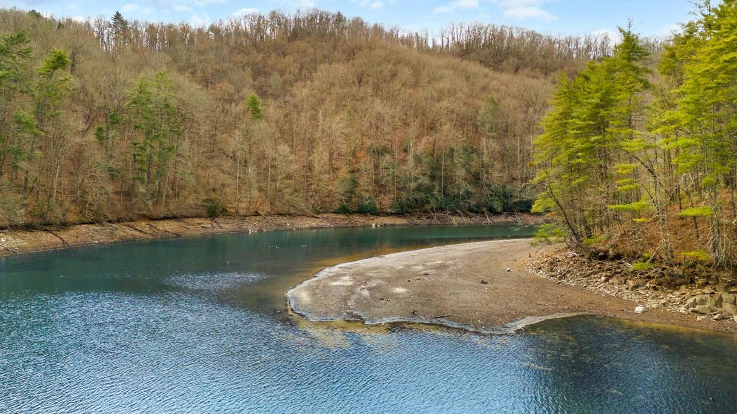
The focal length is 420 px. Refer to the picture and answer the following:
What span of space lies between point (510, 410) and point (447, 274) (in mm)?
15794

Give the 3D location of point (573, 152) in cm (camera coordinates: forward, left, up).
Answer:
(2775, -1381, 365)

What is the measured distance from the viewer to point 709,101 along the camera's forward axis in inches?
712

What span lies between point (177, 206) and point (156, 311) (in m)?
37.9

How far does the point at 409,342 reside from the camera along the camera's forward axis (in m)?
16.4

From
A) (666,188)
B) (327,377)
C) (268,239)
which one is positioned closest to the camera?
(327,377)

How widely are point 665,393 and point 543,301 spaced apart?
902cm

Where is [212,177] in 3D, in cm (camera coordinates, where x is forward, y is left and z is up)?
(6188, 2321, 449)

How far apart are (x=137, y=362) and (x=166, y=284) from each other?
12.3 meters

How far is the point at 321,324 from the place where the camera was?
18.2 metres

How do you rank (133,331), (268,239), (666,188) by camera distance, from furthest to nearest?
(268,239) → (666,188) → (133,331)

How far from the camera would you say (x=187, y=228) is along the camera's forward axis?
172ft

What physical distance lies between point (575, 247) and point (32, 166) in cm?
4899

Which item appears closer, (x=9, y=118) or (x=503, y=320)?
(x=503, y=320)

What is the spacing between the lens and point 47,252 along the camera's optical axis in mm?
36009

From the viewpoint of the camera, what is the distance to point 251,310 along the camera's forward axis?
20451 millimetres

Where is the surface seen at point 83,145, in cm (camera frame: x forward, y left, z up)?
(4493, 3067, 662)

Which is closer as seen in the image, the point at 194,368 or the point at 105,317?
the point at 194,368

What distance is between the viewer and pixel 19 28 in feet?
200

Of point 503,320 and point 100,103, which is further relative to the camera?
point 100,103

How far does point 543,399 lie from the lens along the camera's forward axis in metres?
12.2

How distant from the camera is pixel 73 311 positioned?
19.8 m

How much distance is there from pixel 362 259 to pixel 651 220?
796 inches
